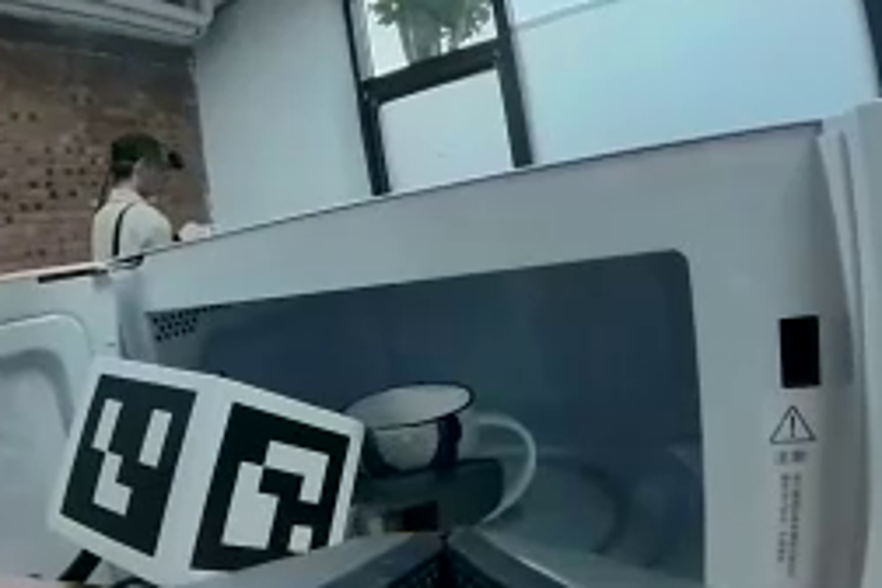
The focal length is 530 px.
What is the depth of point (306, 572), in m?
0.09
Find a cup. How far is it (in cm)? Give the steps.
Position in the image: (407, 439)
Edge pixels: (428, 472), (465, 388)
Size in the image = √((465 − 428)² + (472 − 388)²) = 92 px
Physical size ≈ 5.1 cm
Distance from the camera = focal length × physical size ÷ size in the image = 530 × 5.1 ÷ 92 = 29.4 cm
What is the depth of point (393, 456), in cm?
27.3
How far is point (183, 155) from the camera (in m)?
3.24
